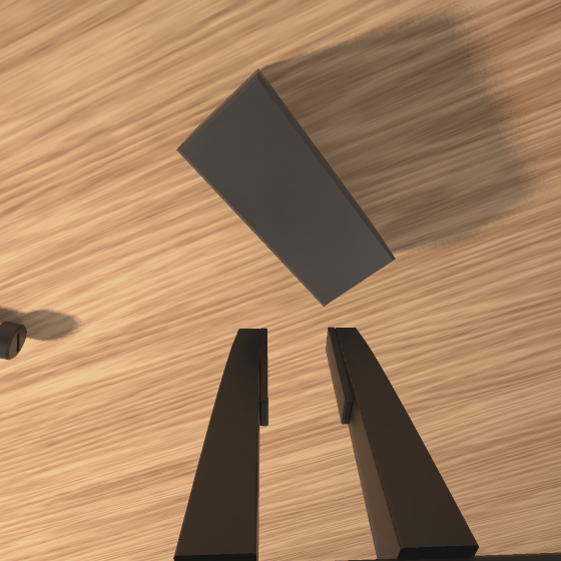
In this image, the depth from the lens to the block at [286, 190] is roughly 13.0 cm.
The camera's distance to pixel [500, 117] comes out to 15.7 cm.
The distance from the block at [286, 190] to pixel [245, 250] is 6.0 cm.
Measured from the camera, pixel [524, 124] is 15.9 cm away.
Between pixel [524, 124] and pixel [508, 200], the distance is 3.4 cm.
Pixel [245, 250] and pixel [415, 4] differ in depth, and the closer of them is pixel [415, 4].
